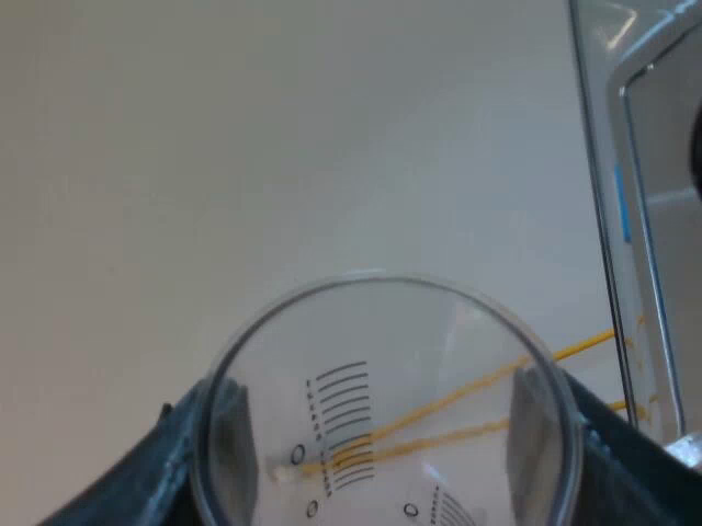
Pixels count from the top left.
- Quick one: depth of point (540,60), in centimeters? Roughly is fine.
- around 61 centimeters
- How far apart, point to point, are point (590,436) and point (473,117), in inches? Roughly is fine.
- around 21 inches
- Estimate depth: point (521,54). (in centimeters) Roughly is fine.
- around 61 centimeters
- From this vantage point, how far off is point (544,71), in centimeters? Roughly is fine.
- around 61 centimeters
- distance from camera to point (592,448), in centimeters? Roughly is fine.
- around 9 centimeters
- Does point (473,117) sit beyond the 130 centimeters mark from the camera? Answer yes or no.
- no
